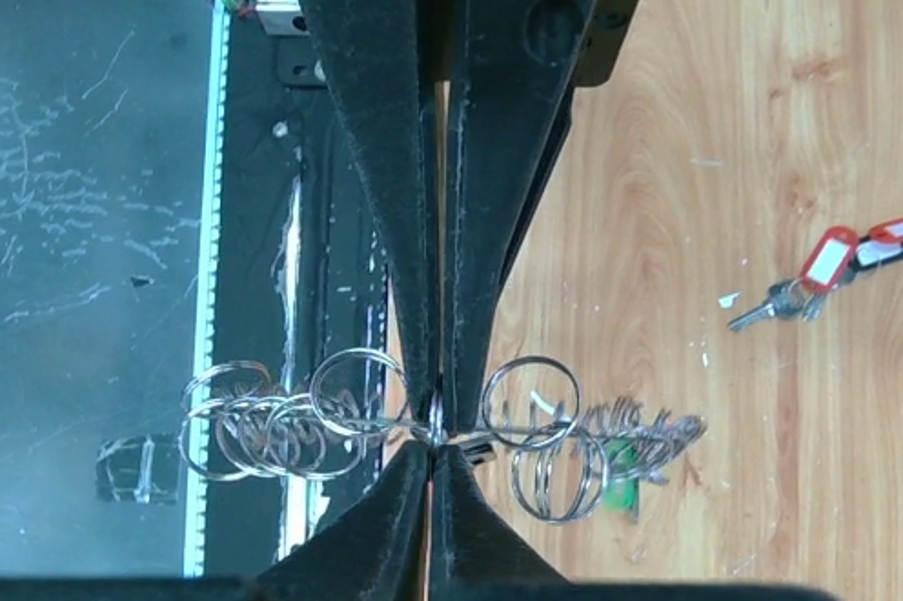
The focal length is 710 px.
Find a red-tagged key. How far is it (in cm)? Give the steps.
Position in the image: (825, 264)
Edges: (812, 290), (847, 228)
Size in the image = sqrt((847 - 812)**2 + (290 - 228)**2) = 71 px
Real size ~ 4.8 cm
Depth = focal length * real size / size in the image = 710 * 4.8 / 71 = 48.0 cm
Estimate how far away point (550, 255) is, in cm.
47.5
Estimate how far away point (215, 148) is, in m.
0.487
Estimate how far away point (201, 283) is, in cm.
48.3
